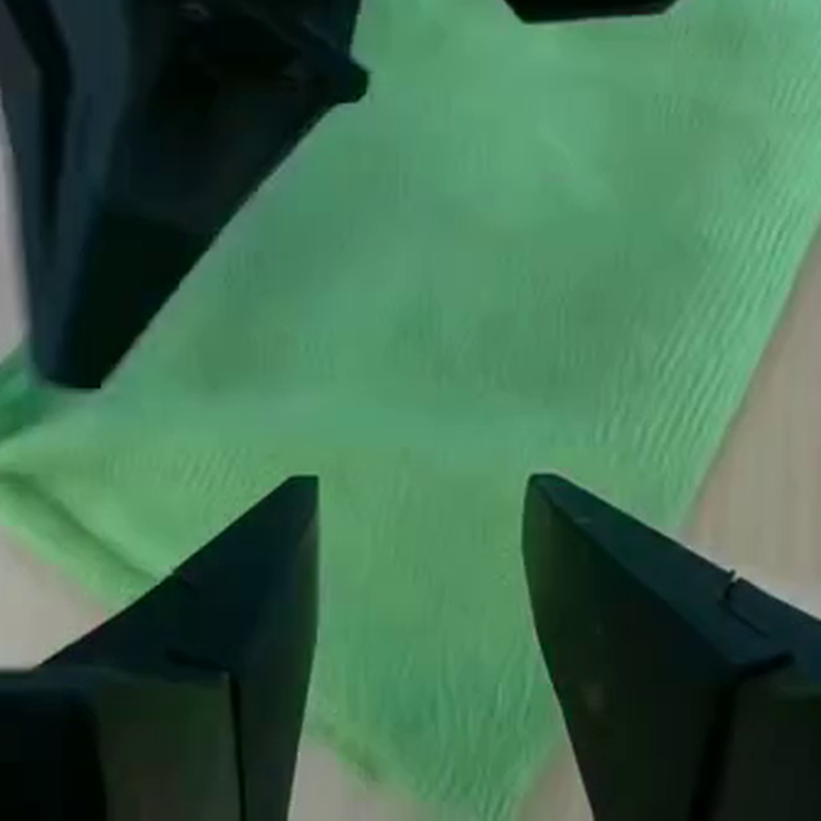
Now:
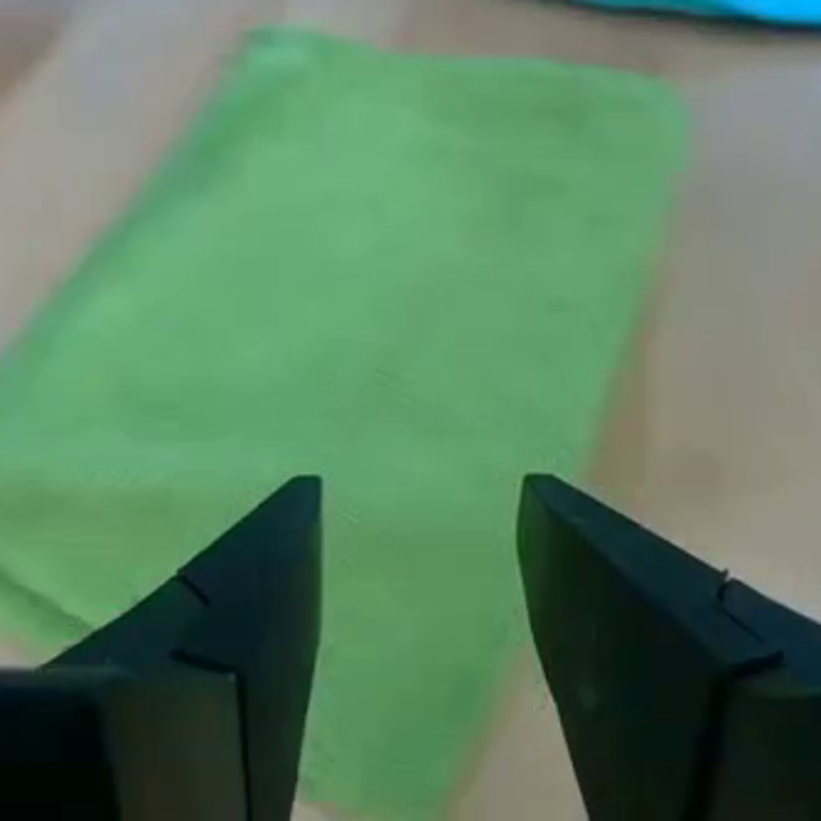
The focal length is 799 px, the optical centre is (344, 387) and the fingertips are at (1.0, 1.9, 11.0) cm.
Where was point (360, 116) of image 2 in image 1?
[508, 53]
